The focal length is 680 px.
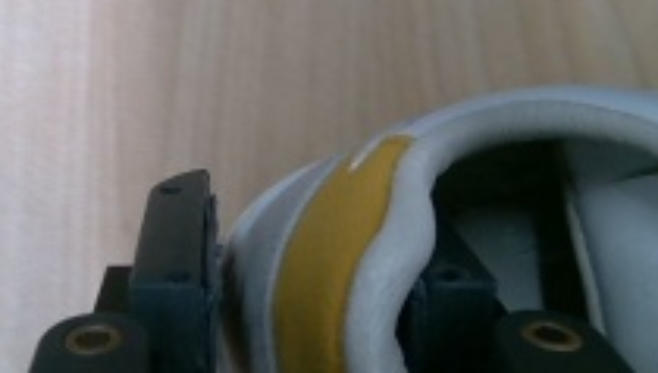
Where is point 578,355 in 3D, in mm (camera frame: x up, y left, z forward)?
(-16, -24, 71)

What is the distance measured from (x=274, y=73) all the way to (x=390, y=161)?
80mm

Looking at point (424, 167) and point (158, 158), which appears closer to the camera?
point (424, 167)

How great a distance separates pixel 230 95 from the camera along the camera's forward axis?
156mm

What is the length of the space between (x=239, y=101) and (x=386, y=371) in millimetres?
95

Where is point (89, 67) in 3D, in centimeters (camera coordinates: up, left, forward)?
(2.7, 5.5, 14.9)

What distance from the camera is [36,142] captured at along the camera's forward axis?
0.475ft

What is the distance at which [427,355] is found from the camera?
78 millimetres

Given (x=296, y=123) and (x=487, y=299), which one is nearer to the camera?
(x=487, y=299)

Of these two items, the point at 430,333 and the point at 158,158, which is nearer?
the point at 430,333

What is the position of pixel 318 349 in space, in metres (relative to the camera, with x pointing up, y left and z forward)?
(-0.018, 0.001, 0.076)

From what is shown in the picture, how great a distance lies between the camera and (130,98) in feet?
0.494

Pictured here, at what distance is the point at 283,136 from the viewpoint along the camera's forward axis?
15.8 cm

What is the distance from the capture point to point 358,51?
164 mm

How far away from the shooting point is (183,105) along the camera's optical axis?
15.3 cm

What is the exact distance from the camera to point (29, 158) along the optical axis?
0.144 m

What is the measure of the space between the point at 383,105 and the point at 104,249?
0.238 ft

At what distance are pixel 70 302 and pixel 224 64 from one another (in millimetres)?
64

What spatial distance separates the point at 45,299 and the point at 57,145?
1.35 inches

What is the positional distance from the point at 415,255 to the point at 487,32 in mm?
108

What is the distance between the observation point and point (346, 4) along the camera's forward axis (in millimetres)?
164
